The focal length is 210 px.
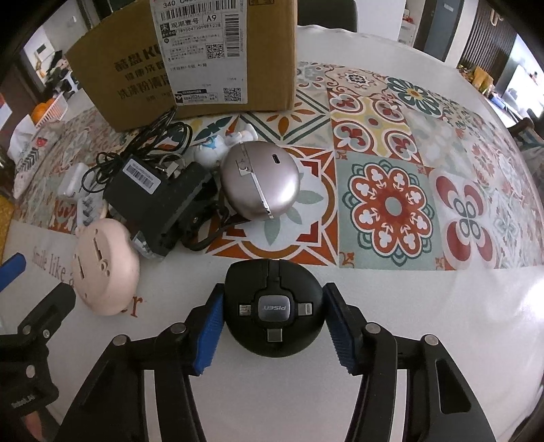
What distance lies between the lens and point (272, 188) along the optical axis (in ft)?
0.400

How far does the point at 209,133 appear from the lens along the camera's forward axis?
0.589 ft

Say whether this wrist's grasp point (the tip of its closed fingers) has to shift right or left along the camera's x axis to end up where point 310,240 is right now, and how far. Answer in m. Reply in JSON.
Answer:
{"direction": "right", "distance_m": 0.023}

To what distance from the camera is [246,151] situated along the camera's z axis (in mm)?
130

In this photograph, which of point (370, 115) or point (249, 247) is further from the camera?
point (370, 115)

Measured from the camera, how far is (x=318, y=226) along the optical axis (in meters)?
0.141

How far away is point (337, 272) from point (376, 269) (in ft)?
0.093

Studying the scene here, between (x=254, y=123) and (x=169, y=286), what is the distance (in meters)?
0.160

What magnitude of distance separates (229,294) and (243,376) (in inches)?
2.36

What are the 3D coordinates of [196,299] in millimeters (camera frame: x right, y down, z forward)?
(-52, 44, 128)

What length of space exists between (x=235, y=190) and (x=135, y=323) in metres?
0.126

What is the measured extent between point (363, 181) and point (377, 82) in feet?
0.637

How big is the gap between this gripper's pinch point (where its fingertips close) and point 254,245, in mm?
34

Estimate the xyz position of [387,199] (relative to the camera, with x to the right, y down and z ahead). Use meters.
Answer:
(0.088, -0.027, 0.146)

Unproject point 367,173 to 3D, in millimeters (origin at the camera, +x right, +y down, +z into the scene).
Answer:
(75, -49, 154)

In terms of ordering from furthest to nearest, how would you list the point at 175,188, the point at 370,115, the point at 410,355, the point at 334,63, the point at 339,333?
the point at 334,63 → the point at 370,115 → the point at 175,188 → the point at 339,333 → the point at 410,355

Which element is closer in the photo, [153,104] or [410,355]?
[410,355]

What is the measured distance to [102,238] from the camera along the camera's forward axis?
0.107 m

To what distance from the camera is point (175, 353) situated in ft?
0.200

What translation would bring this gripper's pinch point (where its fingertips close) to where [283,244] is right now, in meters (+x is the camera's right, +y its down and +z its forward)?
(0.004, -0.030, 0.009)

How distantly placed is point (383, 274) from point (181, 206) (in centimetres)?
14.1

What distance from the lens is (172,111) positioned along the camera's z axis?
0.130 metres

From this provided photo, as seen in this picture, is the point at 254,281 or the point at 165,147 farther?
the point at 165,147

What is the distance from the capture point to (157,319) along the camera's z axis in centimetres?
12.4

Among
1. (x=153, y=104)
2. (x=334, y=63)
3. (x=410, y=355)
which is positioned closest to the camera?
(x=410, y=355)

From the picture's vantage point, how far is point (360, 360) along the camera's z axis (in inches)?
2.46

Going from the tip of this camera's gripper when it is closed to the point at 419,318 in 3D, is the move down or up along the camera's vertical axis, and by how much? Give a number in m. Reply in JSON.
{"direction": "down", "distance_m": 0.023}
